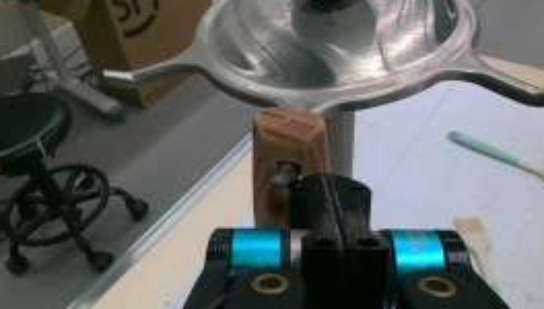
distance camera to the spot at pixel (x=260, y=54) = 12.8 cm
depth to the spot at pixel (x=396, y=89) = 11.3 cm
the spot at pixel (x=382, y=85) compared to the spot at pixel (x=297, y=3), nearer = The spot at pixel (x=382, y=85)
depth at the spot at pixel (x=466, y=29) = 12.4 cm
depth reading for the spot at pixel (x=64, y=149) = 174.7 cm
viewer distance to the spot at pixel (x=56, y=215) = 136.4 cm
